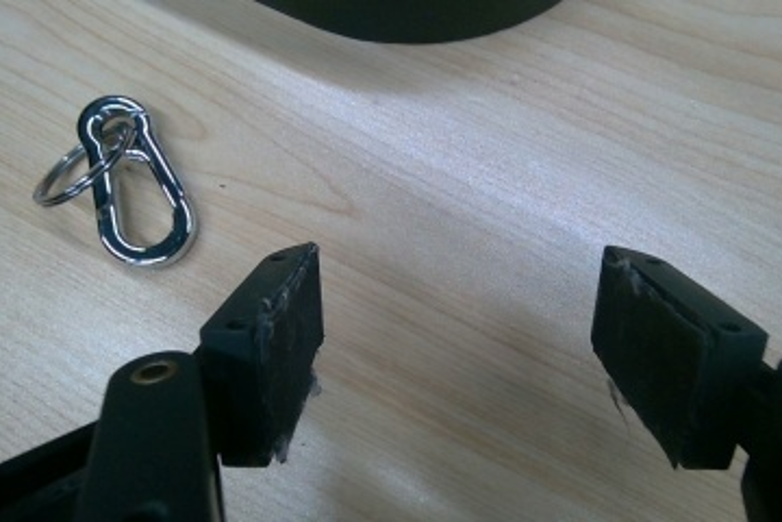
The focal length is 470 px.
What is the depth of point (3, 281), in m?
0.12
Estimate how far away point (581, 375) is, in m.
0.12
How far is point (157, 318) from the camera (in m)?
0.12
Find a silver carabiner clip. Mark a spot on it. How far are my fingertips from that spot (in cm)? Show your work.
Where the fingertips would meet: pixel (457, 288), depth ≈ 11.2 cm
Silver carabiner clip: pixel (111, 109), depth ≈ 12.6 cm
Forward = object depth − fingertip depth = 12.6 − 11.2 = 1.4 cm
Right of the fingertips ≈ -9.2 cm
Down from the fingertips ≈ -4.7 cm
Straight-line distance = √(forward² + right² + down²) = √(1.4² + (-9.2)² + (-4.7)²) = 10.4 cm
